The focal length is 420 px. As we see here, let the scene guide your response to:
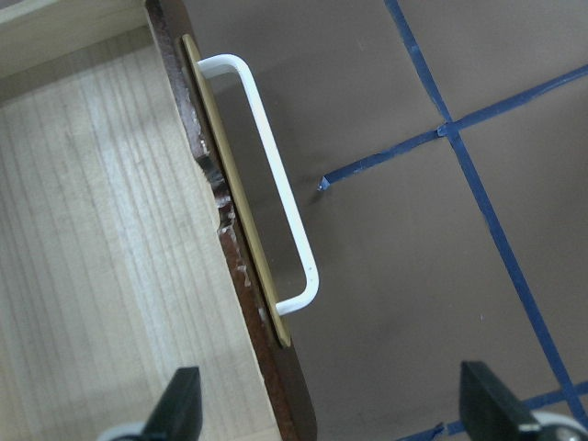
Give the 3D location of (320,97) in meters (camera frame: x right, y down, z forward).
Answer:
(0.019, -0.111, 0.395)

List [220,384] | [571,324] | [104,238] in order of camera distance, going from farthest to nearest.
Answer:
[571,324]
[104,238]
[220,384]

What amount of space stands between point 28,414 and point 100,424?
0.196 ft

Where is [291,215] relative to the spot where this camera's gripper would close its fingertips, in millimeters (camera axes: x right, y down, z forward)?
(-16, -61, 102)

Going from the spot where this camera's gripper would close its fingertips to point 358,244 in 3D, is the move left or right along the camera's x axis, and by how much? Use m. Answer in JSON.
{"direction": "right", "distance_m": 0.043}

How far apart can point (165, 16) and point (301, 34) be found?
184 mm

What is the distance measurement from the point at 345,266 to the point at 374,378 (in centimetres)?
10.3

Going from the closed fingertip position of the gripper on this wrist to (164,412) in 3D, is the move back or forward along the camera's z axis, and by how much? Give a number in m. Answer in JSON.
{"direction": "back", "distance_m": 0.044}

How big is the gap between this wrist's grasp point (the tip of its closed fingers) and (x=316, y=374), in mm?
244

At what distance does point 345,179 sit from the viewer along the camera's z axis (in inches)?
15.28

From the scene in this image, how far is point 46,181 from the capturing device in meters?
0.323

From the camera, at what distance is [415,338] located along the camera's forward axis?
1.223 ft

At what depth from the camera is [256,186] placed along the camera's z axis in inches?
15.92

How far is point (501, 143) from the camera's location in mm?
363

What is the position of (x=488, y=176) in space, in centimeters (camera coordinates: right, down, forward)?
(16.2, -3.5, 36.4)

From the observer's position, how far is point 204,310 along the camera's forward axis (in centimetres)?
29.5

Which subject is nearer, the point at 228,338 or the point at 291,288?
the point at 228,338

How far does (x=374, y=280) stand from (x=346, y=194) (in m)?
0.082

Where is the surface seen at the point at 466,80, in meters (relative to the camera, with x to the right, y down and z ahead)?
(0.145, -0.119, 0.369)

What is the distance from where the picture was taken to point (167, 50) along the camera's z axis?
239 mm

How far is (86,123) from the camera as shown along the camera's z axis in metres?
0.321

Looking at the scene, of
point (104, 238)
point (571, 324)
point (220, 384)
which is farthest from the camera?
point (571, 324)

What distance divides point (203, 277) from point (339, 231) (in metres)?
0.142

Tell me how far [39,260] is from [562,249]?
0.415 metres

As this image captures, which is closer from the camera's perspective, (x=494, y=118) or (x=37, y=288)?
(x=37, y=288)

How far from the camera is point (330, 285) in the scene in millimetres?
389

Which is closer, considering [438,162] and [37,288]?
[37,288]
